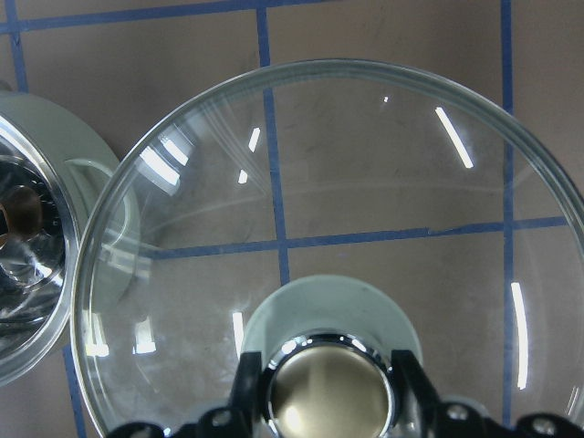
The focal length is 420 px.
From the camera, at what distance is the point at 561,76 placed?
1.357 feet

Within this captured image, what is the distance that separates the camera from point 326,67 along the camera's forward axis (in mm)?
187

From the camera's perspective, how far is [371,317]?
153mm

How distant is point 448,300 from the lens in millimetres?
447

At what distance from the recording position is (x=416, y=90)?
0.193 m

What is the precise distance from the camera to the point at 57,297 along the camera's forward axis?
396 millimetres

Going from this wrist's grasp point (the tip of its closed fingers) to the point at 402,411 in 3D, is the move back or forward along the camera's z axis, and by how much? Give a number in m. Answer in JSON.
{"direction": "back", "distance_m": 0.020}

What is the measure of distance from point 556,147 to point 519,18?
0.432ft

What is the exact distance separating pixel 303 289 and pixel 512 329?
38.0 centimetres

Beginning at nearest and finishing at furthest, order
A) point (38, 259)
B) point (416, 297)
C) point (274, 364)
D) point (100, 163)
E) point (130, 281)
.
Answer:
point (274, 364) < point (130, 281) < point (100, 163) < point (38, 259) < point (416, 297)

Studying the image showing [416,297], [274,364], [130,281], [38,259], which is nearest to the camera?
[274,364]

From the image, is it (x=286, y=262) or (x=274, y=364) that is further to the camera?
(x=286, y=262)

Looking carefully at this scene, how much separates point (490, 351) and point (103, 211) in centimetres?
42.0

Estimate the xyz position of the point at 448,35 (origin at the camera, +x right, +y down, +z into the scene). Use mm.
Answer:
(146, -176, 408)

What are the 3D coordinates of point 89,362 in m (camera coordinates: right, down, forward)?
(-0.099, 0.070, 0.201)

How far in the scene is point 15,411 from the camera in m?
0.469

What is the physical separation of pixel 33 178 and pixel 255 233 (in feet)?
0.693

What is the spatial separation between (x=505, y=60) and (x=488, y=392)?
1.151 ft

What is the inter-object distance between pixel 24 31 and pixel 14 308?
26.8 cm

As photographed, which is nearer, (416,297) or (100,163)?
(100,163)

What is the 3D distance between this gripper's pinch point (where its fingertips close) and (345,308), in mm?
28

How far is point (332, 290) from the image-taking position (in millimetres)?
156

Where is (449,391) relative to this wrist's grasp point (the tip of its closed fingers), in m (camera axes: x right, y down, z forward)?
(0.154, 0.130, 0.298)

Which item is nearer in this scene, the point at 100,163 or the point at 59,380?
the point at 100,163

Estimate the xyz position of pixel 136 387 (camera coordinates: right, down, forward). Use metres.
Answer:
(-0.084, 0.089, 0.220)

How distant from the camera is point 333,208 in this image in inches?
16.75

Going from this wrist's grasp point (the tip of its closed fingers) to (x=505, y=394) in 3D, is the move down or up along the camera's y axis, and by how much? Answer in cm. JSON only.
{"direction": "down", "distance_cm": 13.6}
